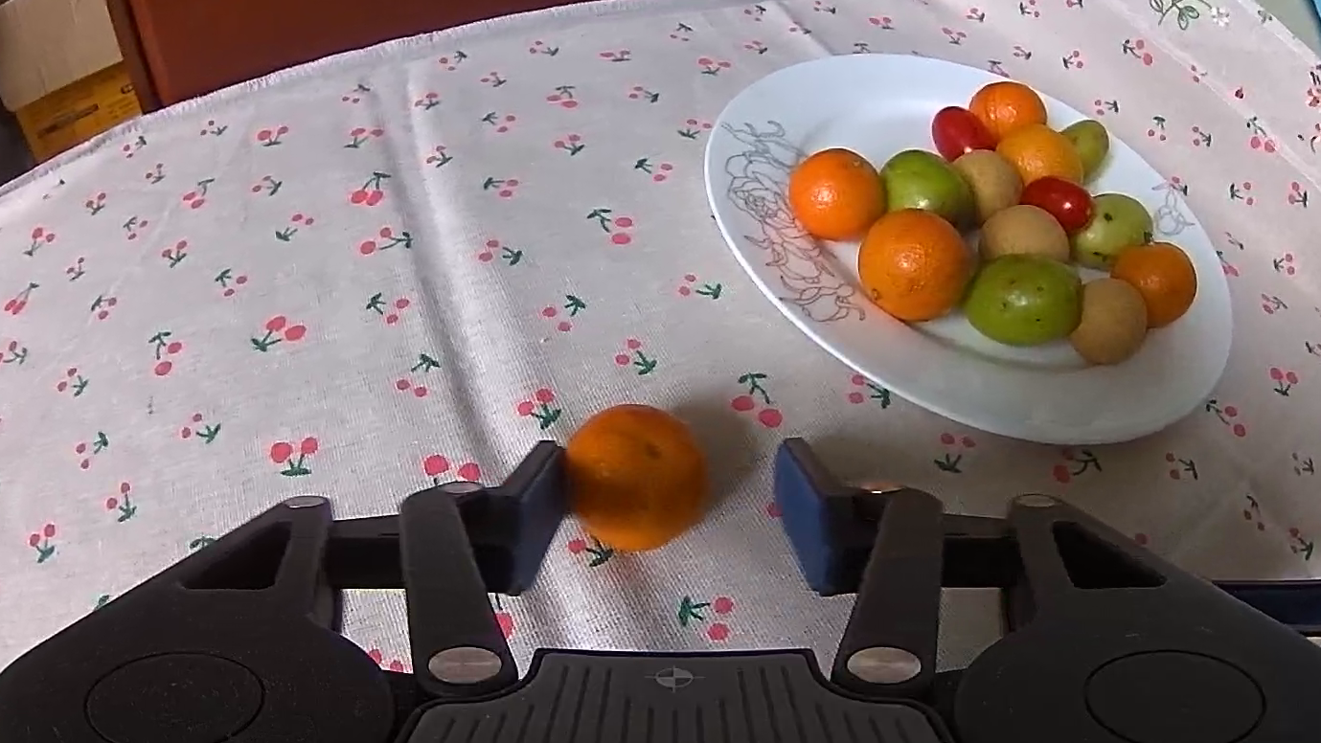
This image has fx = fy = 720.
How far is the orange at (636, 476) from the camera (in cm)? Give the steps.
Physical span: about 3.2 cm
Opposite edges: (627, 404), (646, 550)
Span in the image = sqrt((646 - 627)^2 + (550 - 404)^2) = 147 px
Distance = focal length * physical span / span in the image = 720 * 3.2 / 147 = 15.7 cm
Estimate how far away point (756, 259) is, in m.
0.20
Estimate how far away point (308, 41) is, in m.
0.28
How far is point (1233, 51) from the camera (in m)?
0.24
